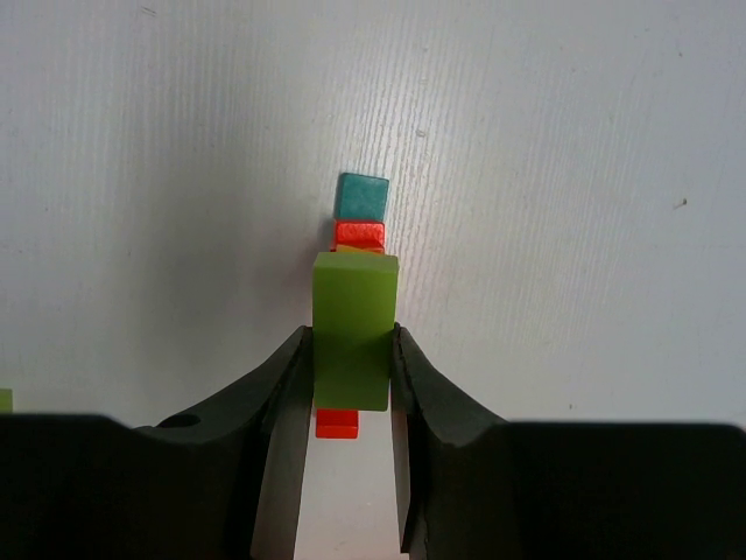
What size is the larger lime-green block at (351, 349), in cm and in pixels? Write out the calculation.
Real span ≈ 5.1 cm
Opposite edges: (348, 408), (357, 253)
Span in pixels = √((357 − 348)² + (408 − 253)²) = 155 px
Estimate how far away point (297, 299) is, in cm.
27.1
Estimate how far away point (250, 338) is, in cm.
27.2
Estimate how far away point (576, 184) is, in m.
0.278
